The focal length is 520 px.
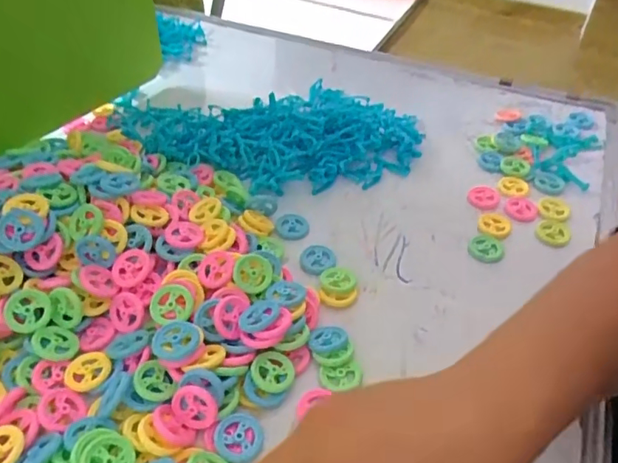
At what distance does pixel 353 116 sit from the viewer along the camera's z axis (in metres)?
0.561

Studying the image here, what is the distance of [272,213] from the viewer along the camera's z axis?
1.552ft

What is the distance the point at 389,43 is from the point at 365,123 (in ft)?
5.830

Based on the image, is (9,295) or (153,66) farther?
(153,66)

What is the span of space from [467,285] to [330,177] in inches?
6.73

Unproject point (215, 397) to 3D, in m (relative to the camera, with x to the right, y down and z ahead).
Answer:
(-0.059, 0.105, 0.331)

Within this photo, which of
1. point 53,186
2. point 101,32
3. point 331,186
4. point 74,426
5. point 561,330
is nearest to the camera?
point 561,330

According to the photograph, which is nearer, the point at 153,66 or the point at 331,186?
the point at 331,186

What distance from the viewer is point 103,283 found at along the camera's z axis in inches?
15.24

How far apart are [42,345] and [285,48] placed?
0.571 meters

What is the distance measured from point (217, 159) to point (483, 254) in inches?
10.44

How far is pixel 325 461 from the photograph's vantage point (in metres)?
0.206

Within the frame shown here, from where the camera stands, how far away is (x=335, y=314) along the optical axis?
41.0 centimetres

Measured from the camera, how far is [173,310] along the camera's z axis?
14.40 inches

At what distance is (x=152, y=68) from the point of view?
0.663 metres

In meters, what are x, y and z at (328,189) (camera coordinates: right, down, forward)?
(0.020, -0.042, 0.511)

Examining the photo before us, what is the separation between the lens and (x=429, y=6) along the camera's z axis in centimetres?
240.5

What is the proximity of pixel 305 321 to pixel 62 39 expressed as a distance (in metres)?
0.469

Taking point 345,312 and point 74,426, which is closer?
point 74,426

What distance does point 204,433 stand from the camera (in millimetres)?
327

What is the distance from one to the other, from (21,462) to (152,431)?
7.2 centimetres

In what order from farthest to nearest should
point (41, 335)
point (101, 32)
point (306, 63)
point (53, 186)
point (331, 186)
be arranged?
point (306, 63), point (101, 32), point (331, 186), point (53, 186), point (41, 335)

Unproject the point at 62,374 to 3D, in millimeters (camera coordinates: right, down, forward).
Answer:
(-165, 96, 354)
